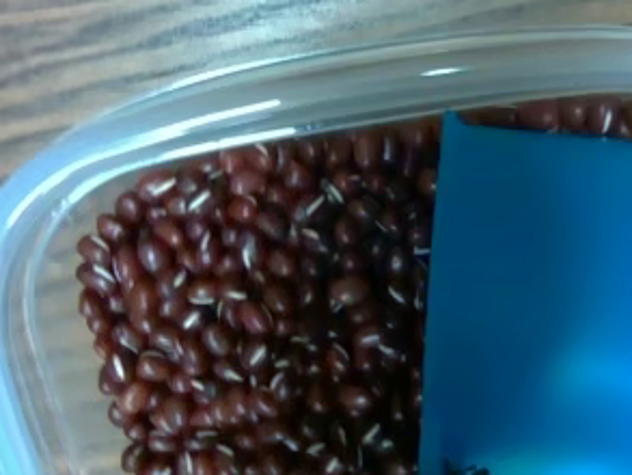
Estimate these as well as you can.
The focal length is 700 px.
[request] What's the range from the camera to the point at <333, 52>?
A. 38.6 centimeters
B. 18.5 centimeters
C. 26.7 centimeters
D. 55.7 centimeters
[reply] B.
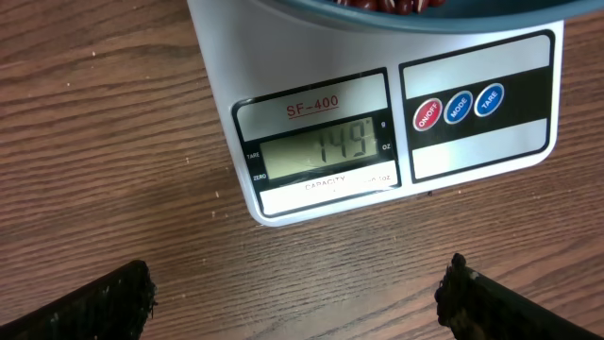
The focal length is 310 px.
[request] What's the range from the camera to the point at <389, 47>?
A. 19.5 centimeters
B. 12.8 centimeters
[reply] B.
